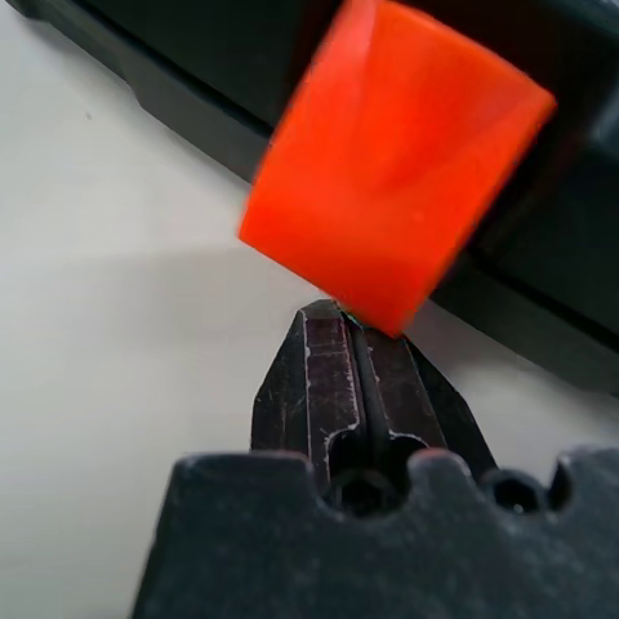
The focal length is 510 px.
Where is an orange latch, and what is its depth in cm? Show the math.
Location: (395, 163)
Endpoints: (304, 277), (462, 36)
Apparent size = sqrt((462 - 304)^2 + (277 - 36)^2) = 288 px
Real size ≈ 3.5 cm
Depth = focal length * real size / apparent size = 510 * 3.5 / 288 = 6.2 cm
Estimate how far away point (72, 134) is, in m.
0.118
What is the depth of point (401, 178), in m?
0.064
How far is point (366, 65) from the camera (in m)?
0.061
